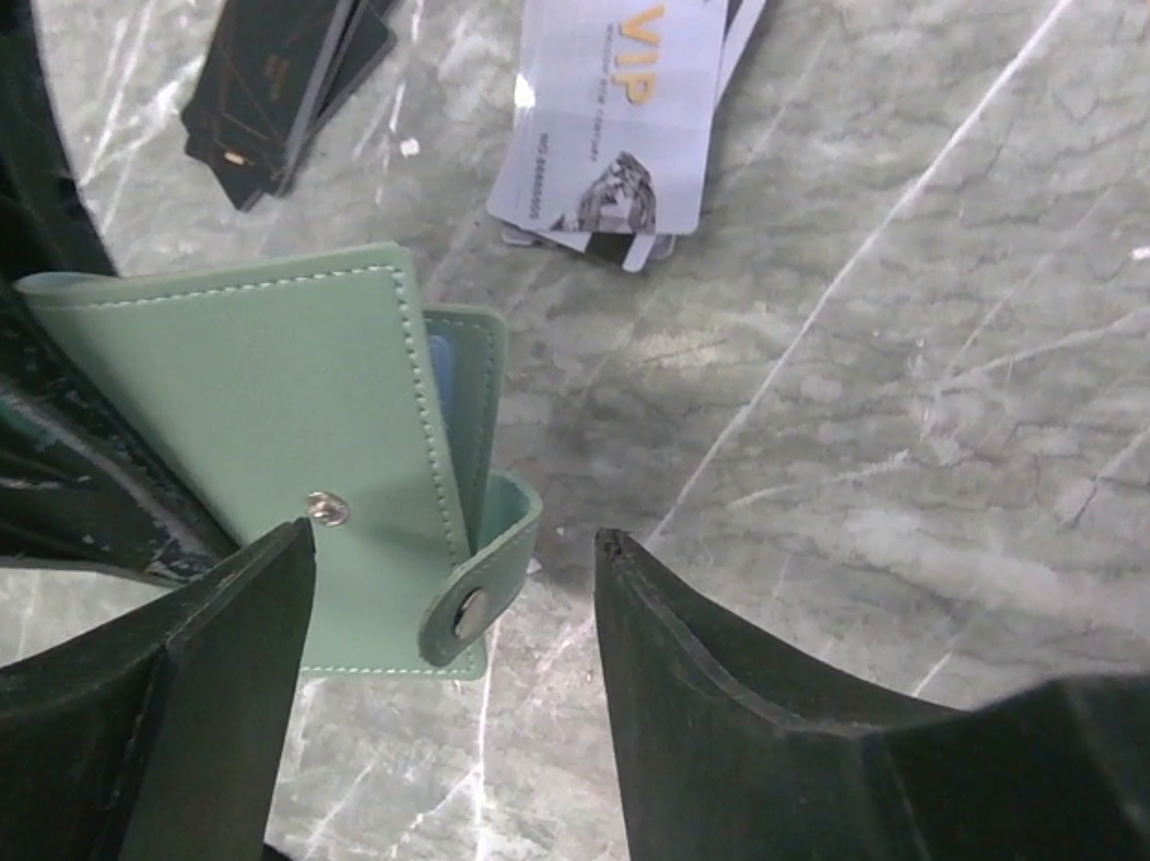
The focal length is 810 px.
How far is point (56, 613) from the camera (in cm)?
35.1
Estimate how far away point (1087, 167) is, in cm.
18.5
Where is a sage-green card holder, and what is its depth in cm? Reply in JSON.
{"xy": [256, 361], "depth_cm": 13.9}
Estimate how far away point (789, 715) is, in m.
0.063
